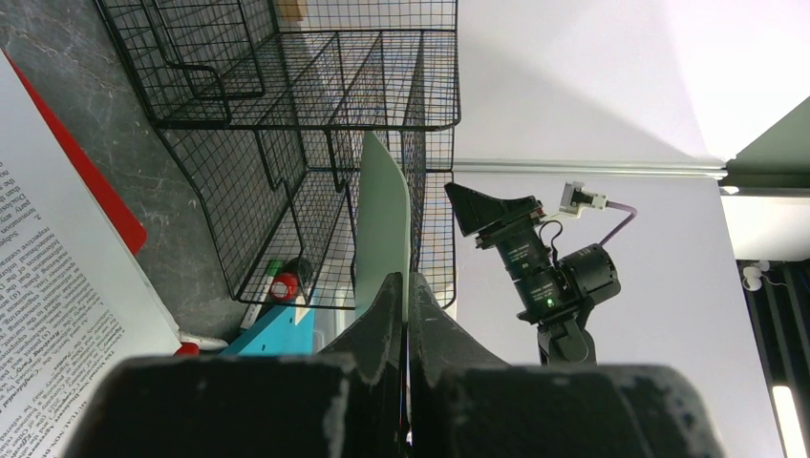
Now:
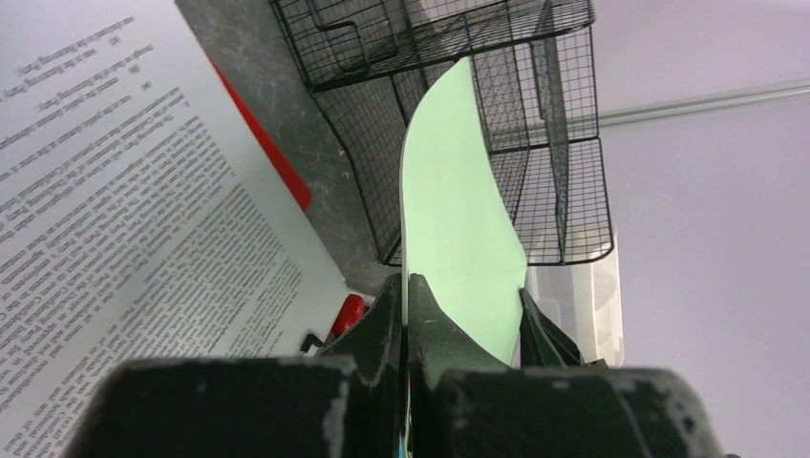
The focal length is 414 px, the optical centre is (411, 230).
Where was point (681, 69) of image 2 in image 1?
[520, 135]
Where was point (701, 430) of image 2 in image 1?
on the gripper
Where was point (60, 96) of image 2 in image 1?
out of view
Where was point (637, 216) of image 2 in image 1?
[475, 256]
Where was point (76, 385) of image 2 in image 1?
out of view
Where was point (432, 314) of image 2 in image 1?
on the gripper
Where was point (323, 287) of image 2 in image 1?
[148, 339]
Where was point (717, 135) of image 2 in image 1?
[541, 194]
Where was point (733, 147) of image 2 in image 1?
[551, 206]
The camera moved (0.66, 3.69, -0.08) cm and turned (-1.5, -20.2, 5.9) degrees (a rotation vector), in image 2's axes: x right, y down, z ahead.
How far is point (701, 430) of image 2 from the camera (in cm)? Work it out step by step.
Match in image 1: it moves with the camera, so can't triangulate
Estimated depth ≈ 3.1 cm
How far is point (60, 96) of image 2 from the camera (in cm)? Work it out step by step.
Match in image 1: out of view, so can't triangulate
Estimated depth ≈ 17.0 cm
